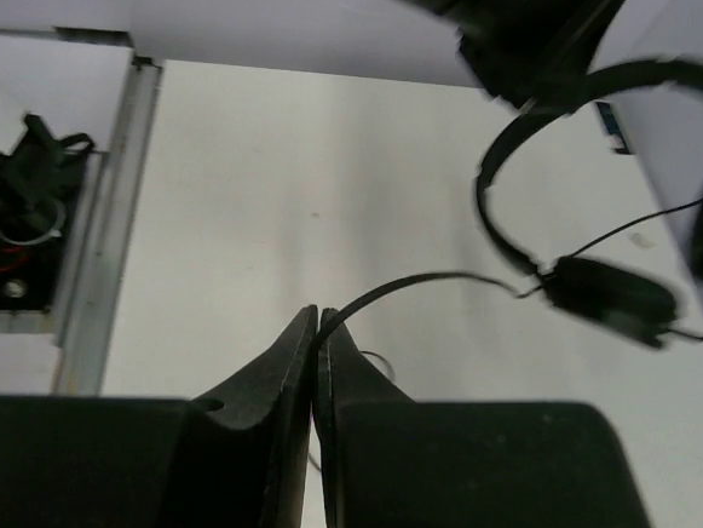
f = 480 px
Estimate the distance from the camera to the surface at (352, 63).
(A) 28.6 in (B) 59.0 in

(A)

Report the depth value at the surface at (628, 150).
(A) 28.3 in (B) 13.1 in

(A)

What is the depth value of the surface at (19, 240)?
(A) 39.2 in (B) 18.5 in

(B)

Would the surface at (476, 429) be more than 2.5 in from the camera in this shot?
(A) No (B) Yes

(A)

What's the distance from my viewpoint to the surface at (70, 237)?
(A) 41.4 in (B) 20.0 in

(B)

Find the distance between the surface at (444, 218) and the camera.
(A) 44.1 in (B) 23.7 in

(B)

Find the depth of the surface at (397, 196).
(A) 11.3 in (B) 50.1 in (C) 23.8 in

(C)

